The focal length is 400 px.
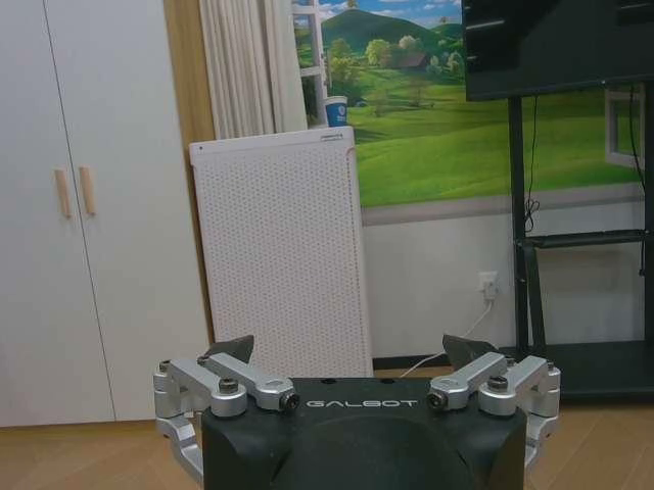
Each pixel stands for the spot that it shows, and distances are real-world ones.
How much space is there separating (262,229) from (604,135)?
146.8cm

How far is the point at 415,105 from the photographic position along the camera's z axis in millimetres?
1701

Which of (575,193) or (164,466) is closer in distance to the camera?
(164,466)

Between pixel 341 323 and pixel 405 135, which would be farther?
pixel 405 135

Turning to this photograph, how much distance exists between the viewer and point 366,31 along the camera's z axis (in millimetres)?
1673

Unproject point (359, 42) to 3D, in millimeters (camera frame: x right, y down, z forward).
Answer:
(127, -883, 1681)

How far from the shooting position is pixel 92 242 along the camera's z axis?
136.9 centimetres

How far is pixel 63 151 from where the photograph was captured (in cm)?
132.6

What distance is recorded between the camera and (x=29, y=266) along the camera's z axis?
4.571 feet

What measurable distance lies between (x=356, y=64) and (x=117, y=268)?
1.240 meters

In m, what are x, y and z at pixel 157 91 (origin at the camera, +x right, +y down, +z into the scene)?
(-0.550, -0.518, 1.284)

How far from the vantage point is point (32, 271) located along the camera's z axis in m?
1.395

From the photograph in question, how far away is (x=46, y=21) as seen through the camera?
1270 millimetres

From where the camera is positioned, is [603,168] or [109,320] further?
[603,168]

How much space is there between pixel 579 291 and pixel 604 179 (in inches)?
19.44

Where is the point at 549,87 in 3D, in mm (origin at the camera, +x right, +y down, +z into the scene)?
(791, -593, 1433)

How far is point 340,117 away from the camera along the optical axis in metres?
1.358

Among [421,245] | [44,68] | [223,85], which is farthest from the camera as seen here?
[421,245]

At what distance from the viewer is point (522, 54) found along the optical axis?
142.0 cm

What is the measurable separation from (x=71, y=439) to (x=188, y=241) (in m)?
0.909

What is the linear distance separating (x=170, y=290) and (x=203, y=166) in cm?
43.8

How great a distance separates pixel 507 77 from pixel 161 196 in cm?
128.2

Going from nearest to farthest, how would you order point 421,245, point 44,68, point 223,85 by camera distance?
point 44,68
point 223,85
point 421,245
